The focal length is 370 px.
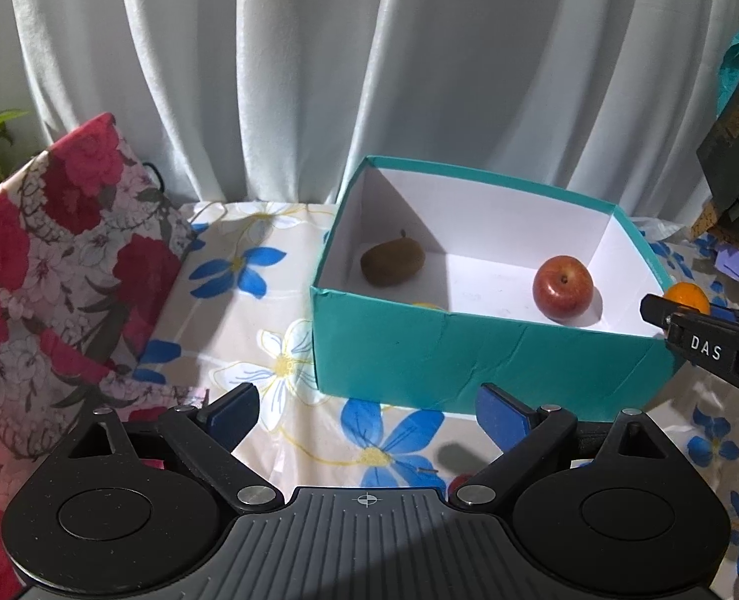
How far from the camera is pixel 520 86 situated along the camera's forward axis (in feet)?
1.303

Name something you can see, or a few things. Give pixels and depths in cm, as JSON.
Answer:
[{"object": "flowered tablecloth", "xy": [275, 287], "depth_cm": 36.3}, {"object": "teal cardboard box", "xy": [465, 362], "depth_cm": 22.9}, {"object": "red-and-pink floral cushion", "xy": [51, 277], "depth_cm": 22.0}, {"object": "brown kiwi", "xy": [392, 263], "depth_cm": 36.0}, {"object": "red apple", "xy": [563, 287], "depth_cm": 32.5}]

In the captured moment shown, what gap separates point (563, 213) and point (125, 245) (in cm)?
44.5

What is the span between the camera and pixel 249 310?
34.0 centimetres

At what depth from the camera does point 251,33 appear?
0.301 m

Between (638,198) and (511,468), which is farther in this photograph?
(638,198)

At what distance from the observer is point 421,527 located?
53 millimetres

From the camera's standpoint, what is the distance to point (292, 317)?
0.332m

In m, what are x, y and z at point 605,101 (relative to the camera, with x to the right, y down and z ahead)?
(0.336, -0.281, 0.396)

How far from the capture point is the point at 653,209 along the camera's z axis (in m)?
0.527

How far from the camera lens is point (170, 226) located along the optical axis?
365mm

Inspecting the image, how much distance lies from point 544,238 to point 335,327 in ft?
0.922

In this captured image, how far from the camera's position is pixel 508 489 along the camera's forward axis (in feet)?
0.204

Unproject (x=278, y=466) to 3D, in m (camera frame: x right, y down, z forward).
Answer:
(-0.062, 0.115, 0.234)

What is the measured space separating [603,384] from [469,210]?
0.738 feet

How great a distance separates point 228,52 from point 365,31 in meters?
0.163

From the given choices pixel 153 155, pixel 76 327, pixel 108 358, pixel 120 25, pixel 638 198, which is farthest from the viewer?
pixel 638 198

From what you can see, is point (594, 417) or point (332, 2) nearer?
point (594, 417)
